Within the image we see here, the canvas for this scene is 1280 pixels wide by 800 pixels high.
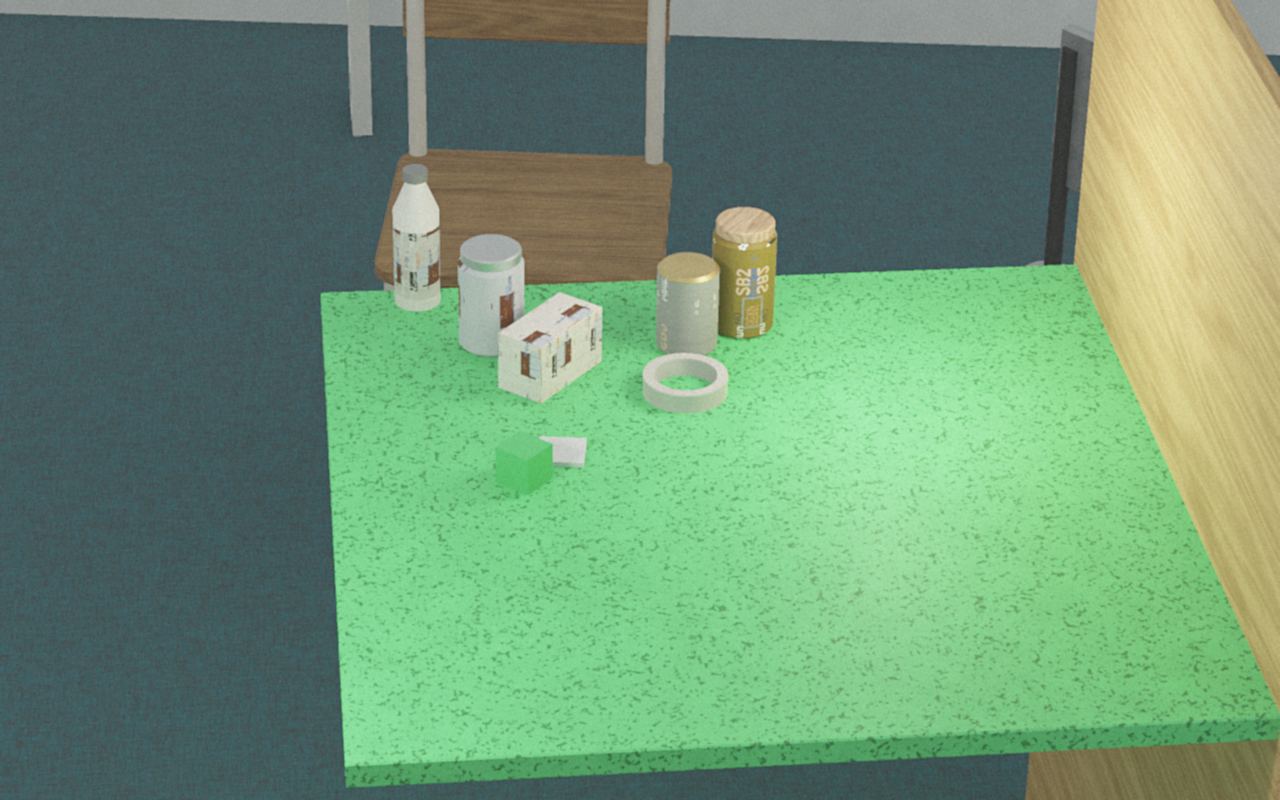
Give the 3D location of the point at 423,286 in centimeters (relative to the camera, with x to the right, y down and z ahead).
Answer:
(-26.5, -13.9, 416.7)

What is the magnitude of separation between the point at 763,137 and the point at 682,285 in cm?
258.4

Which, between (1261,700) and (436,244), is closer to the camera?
(1261,700)

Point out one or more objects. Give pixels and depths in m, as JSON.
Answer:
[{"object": "cube", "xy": [524, 462], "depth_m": 3.802}, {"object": "bottle", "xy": [416, 243], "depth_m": 4.135}]

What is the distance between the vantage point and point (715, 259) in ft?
13.443

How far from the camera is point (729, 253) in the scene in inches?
160.36

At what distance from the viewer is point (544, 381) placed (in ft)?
13.074

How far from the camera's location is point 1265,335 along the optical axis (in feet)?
11.416

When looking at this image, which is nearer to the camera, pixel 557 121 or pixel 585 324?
pixel 585 324

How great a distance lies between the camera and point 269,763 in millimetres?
4832

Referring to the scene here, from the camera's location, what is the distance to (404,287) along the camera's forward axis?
4.170 meters

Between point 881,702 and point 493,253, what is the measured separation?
0.844 metres

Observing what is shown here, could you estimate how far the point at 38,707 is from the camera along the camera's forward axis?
16.208ft

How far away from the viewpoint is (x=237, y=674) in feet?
16.465

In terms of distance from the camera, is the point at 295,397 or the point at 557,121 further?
the point at 557,121

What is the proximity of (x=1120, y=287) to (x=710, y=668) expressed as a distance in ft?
2.796

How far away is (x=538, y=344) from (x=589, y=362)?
0.371 ft

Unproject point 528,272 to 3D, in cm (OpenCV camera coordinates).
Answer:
(-16.8, -19.2, 513.7)
